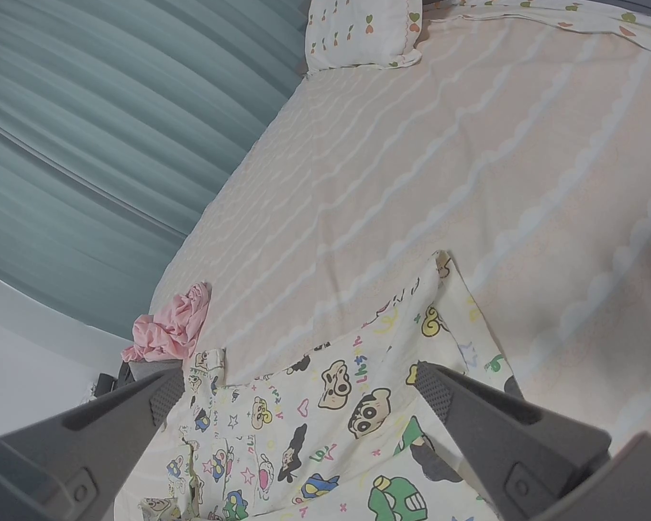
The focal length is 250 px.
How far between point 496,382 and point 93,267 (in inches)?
94.94

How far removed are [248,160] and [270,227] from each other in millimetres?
615

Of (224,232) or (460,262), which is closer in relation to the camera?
(460,262)

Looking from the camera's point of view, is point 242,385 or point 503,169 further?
point 242,385

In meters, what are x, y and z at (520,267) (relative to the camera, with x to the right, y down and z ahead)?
(0.152, 0.007, 0.168)

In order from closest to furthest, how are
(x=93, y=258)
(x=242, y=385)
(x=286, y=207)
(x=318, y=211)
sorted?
(x=242, y=385) < (x=318, y=211) < (x=286, y=207) < (x=93, y=258)

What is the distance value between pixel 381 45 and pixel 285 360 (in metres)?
0.614

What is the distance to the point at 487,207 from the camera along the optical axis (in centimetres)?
20.4

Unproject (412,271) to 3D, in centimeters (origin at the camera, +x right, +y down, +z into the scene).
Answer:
(8.5, 1.1, 23.9)

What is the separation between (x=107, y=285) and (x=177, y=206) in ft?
3.517

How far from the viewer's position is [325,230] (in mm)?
366

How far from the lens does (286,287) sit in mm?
380

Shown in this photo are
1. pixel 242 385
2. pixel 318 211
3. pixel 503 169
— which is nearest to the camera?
pixel 503 169

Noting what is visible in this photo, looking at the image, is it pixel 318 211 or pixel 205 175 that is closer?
pixel 318 211

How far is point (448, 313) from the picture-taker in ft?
0.647

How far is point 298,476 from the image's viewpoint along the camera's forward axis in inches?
7.97

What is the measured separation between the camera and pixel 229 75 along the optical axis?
1070 mm

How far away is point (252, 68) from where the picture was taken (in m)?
1.088

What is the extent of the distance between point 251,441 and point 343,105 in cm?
65.5

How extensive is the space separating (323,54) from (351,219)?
68.5 centimetres

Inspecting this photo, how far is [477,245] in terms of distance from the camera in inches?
7.91

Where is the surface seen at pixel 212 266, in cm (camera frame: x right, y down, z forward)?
(-33.8, 2.1, 69.5)

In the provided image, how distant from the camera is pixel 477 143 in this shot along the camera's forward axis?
0.766 ft
